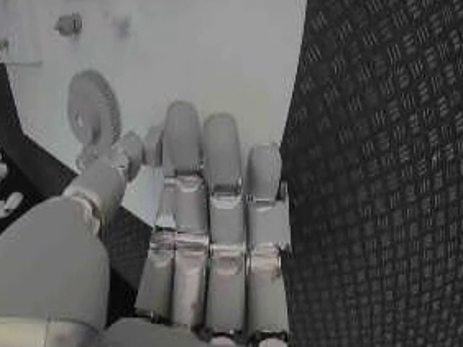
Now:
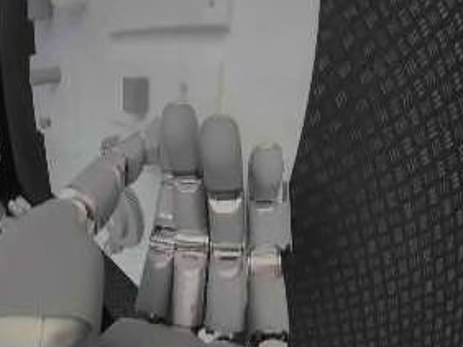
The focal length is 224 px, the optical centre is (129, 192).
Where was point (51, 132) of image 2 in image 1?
[10, 54]
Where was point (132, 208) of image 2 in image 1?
[98, 94]
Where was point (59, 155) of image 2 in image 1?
[22, 79]
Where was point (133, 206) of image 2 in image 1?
[100, 92]
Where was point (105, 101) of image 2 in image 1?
out of view
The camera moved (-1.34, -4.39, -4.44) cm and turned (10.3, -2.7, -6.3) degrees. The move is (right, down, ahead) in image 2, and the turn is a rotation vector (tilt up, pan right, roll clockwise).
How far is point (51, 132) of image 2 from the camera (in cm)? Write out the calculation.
Same point in image 1: (10, 54)
Lens distortion: too large to triangulate
Depth ≈ 32.4 cm
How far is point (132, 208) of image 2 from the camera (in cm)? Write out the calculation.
Same point in image 1: (98, 94)
Lens distortion: too large to triangulate
Depth ≈ 21.9 cm
